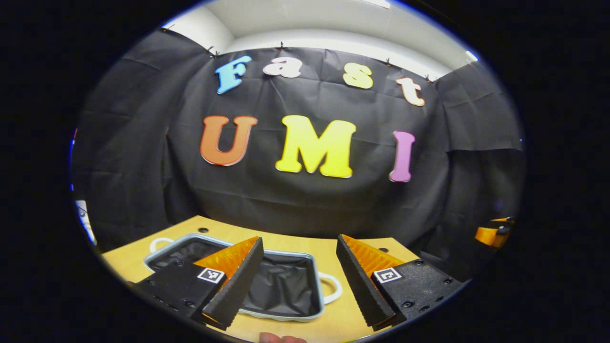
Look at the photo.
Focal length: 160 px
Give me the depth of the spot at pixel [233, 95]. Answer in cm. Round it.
65 centimetres
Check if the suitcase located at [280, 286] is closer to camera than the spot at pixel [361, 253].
No
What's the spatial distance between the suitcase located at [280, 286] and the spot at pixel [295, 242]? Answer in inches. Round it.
12 inches
